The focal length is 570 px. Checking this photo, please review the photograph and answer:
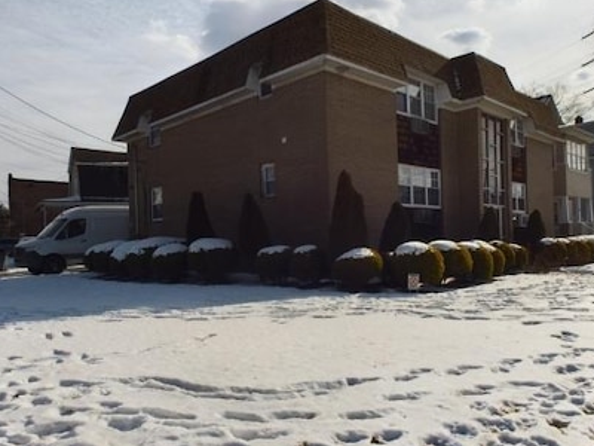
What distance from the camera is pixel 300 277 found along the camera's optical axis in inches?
585

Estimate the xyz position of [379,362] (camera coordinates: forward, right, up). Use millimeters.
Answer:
(6202, 902, -1522)

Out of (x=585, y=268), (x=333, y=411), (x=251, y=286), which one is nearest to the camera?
(x=333, y=411)

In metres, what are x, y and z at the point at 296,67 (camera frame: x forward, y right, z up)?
(16.34, -0.03, 4.46)

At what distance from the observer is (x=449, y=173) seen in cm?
2122

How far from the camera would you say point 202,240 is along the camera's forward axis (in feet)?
56.0

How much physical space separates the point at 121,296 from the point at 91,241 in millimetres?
12215

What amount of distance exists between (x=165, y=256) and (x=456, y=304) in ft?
30.2

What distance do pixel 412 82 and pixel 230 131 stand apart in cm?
648

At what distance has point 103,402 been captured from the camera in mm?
4967

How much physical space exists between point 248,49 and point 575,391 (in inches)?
638

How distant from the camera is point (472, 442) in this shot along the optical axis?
4.02 metres

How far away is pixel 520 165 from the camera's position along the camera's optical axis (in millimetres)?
25369

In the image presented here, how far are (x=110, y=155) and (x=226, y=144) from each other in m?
30.4

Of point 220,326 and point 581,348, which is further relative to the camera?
point 220,326

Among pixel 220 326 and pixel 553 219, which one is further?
pixel 553 219

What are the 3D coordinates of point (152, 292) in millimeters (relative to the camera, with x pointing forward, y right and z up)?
(14090, -3610, -1718)

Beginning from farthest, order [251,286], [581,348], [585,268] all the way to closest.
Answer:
[585,268]
[251,286]
[581,348]

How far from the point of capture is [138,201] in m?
25.3

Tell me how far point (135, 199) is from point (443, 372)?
855 inches

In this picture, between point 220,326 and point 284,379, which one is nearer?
point 284,379

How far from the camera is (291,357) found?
21.2ft

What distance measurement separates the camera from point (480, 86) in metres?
20.7
